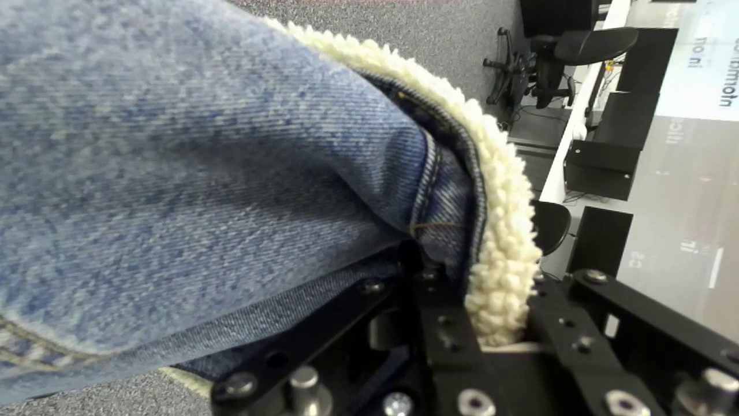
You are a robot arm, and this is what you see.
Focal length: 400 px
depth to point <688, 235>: 3.053 m
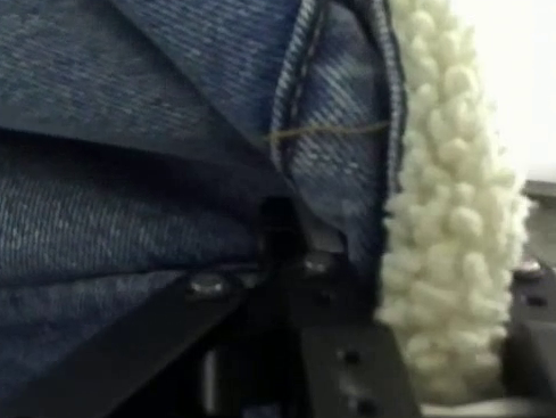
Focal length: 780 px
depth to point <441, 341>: 0.116 m
